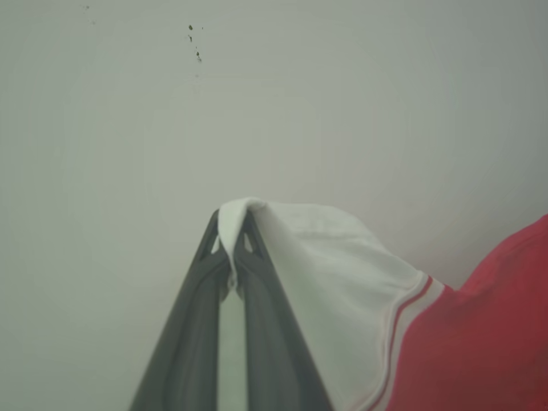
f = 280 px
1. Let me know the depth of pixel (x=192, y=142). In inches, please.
Roughly 10.8 in
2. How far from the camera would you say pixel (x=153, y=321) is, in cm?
Roughly 26.8 cm
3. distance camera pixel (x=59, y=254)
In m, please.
Roughly 0.246 m
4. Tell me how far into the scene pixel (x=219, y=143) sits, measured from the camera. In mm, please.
Roughly 281 mm
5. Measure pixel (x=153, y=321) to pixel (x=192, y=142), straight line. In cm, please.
Roughly 18.3 cm
